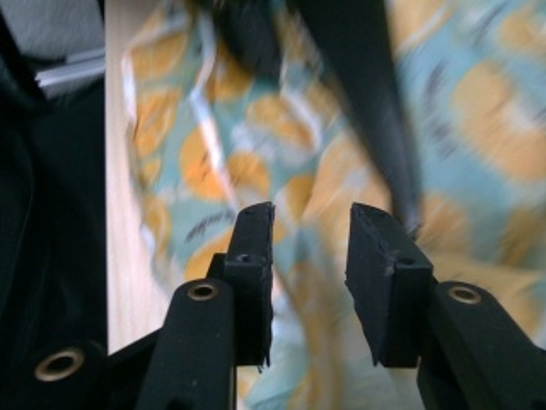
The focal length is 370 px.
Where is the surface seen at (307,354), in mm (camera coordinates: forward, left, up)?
(156, -15, -63)

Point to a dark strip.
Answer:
[365, 94]

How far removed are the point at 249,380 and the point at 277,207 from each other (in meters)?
0.079

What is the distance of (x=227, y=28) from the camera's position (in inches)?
8.41

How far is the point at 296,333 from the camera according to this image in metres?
0.159

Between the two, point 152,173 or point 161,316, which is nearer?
point 161,316

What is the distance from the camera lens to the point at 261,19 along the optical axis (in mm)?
203

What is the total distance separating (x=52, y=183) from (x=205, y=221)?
0.146 metres

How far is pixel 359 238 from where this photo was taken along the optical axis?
0.301 feet

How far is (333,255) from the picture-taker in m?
0.173

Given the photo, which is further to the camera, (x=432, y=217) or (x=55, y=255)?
(x=55, y=255)

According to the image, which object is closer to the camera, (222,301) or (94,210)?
(222,301)

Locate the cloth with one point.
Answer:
(511, 110)

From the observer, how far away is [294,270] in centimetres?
17.2

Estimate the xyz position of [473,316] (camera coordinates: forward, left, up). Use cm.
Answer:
(6.2, -3.4, -1.9)

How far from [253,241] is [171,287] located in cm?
10.9

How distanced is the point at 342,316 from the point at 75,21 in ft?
4.490

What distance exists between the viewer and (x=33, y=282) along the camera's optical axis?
0.753 ft

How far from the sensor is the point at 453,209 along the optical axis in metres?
0.172
